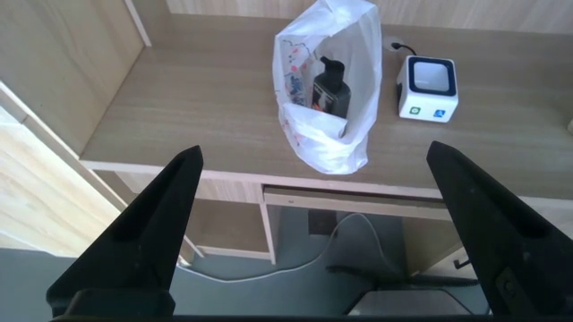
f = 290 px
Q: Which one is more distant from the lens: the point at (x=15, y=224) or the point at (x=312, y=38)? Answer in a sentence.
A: From the camera's viewpoint, the farther of the point at (x=15, y=224) and the point at (x=312, y=38) is the point at (x=15, y=224).
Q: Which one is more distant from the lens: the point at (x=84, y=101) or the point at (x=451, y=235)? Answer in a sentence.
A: From the camera's viewpoint, the farther of the point at (x=84, y=101) and the point at (x=451, y=235) is the point at (x=451, y=235).
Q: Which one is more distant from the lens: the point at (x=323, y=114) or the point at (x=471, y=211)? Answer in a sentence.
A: From the camera's viewpoint, the farther of the point at (x=323, y=114) and the point at (x=471, y=211) is the point at (x=323, y=114).
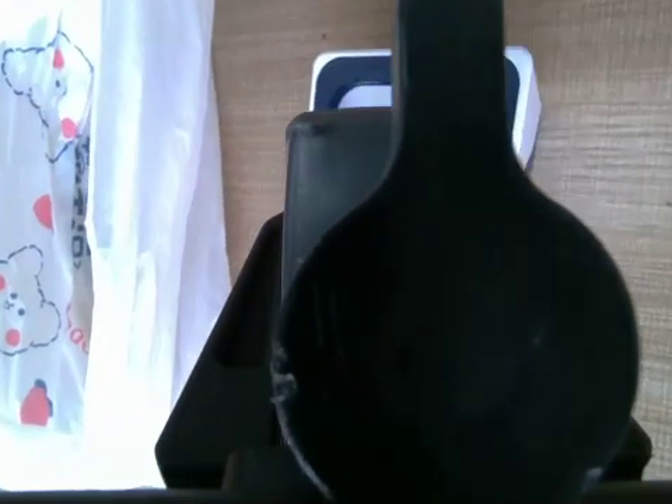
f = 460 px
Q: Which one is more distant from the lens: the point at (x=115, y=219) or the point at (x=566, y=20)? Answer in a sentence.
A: From the camera's viewpoint, the farther of the point at (x=115, y=219) and the point at (x=566, y=20) is the point at (x=566, y=20).
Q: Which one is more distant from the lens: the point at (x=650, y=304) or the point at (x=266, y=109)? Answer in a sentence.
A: From the camera's viewpoint, the farther of the point at (x=650, y=304) and the point at (x=266, y=109) is the point at (x=266, y=109).
